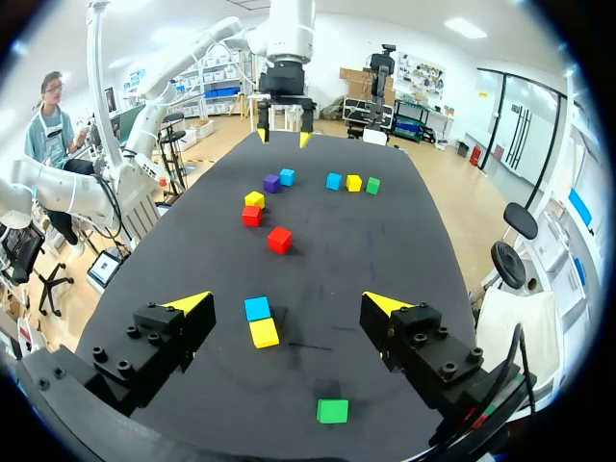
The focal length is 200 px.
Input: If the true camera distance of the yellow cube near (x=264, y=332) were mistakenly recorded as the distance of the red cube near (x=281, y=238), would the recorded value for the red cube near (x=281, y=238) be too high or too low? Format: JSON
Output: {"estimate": "too low"}
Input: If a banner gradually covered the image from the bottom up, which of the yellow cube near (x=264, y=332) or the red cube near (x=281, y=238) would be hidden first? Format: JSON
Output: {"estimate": "the yellow cube"}
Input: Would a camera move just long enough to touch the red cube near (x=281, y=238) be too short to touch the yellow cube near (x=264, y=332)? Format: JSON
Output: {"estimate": "no"}
